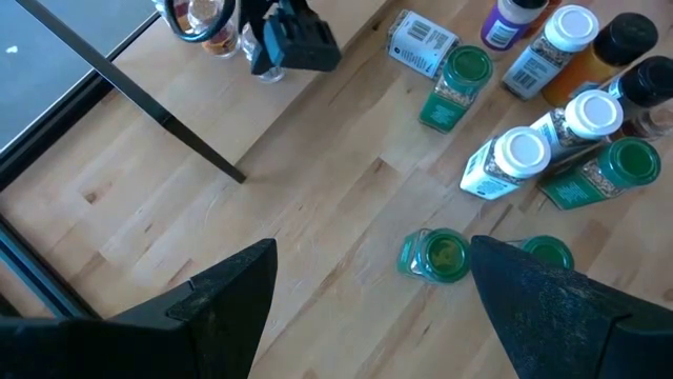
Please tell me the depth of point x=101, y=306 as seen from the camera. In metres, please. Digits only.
0.378
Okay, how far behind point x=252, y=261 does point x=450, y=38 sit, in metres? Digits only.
0.314
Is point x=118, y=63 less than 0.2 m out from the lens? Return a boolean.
False
